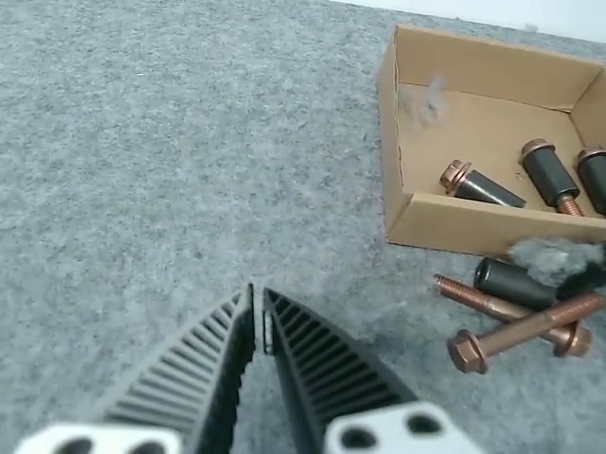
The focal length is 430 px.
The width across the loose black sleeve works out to 1.6 cm.
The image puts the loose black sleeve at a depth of 20.0 cm.
